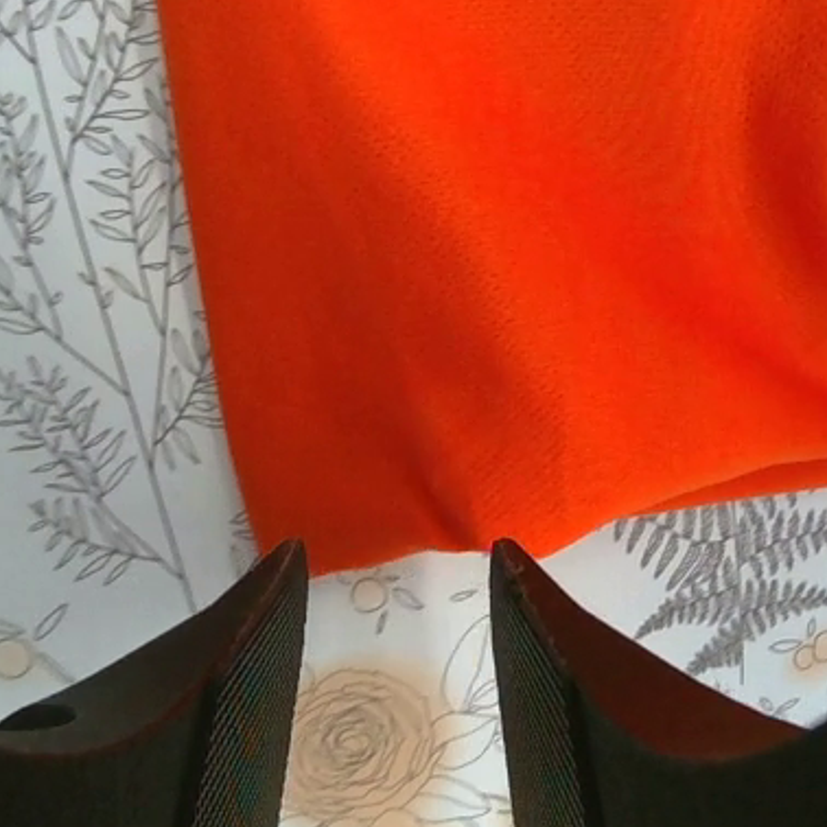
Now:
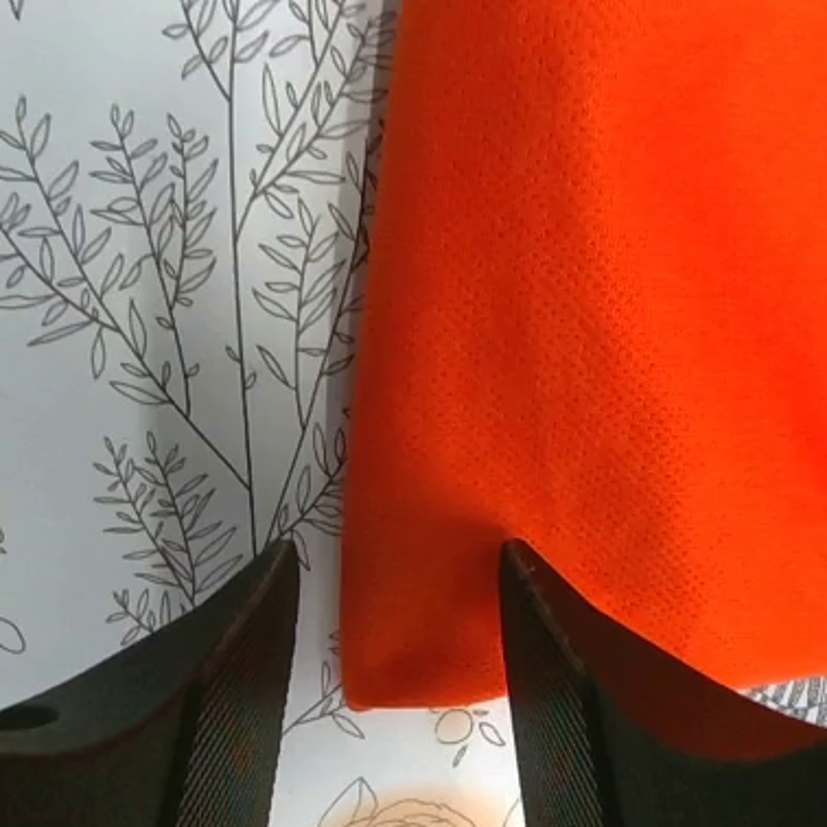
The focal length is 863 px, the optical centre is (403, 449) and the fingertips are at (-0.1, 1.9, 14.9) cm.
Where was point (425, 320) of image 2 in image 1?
[239, 219]
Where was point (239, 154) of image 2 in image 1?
[53, 106]
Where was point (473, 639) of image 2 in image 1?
[370, 511]
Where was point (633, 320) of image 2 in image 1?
[420, 178]
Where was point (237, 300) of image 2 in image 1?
[80, 232]
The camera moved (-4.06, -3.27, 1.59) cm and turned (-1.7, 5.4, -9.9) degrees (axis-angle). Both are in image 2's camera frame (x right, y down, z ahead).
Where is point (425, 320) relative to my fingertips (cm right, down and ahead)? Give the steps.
Same point in image 1: (239, 219)
Lens distortion: small
Without the rotation = (239, 219) rotated by (1.7, -5.4, 9.9) degrees = (197, 154)
Parallax in x = 197 - 425 = -228 px
Pixels from centre = 197 - 403 = -206 px
Depth = (focal length * move right - pixels from centre * move ahead) / parallax = (863 * (-4.06) - (-206) * 1.59) / (-228) = (-3503.78 - (-327.54)) / (-228) = -3176.24 / (-228) = 13.9 cm
Right of the camera = (x - centre x) * depth / focal length = (425 - 403) * 13.9 / 863 = 0.4 cm
Down from the camera = (y - centre y) * depth / focal length = (320 - 449) * 13.9 / 863 = -2.1 cm
From the fingertips = (right, down, depth) - fingertips = (0.4, -2.1, 13.9) - (-0.1, 1.9, 14.9) = (0.5, -4.0, -1.0) cm
Would the fingertips close on that exact spot? no
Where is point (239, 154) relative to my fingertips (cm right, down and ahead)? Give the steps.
Same point in image 1: (53, 106)
Lens distortion: small
Without the rotation = (53, 106) rotated by (1.7, -5.4, 9.9) degrees = (20, -5)
Parallax in x = 20 - 239 = -219 px
Pixels from centre = 20 - 403 = -383 px
Depth = (focal length * move right - pixels from centre * move ahead) / parallax = (863 * (-4.06) - (-383) * 1.59) / (-219) = (-3503.78 - (-608.97)) / (-219) = -2894.81 / (-219) = 13.2 cm
Right of the camera = (x - centre x) * depth / focal length = (239 - 403) * 13.2 / 863 = -2.5 cm
Down from the camera = (y - centre y) * depth / focal length = (154 - 449) * 13.2 / 863 = -4.5 cm
From the fingertips = (right, down, depth) - fingertips = (-2.5, -4.5, 13.2) - (-0.1, 1.9, 14.9) = (-2.4, -6.4, -1.7) cm
Would the fingertips close on that exact spot? no
